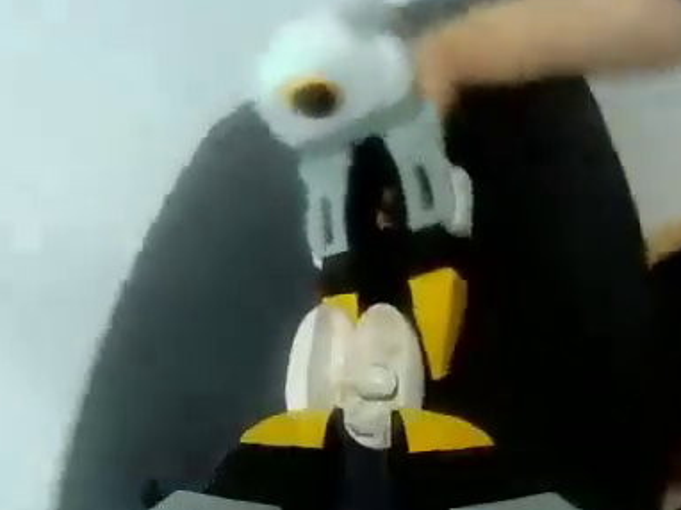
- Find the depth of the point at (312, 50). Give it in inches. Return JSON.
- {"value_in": 6.1}
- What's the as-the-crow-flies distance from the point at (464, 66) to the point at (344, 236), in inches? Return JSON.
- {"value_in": 5.9}
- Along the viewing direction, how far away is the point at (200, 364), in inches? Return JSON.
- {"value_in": 11.5}
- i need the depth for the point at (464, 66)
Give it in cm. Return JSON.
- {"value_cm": 22.7}
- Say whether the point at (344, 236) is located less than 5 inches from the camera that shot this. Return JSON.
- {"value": false}
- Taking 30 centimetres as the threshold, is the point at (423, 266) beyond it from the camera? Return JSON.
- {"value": false}
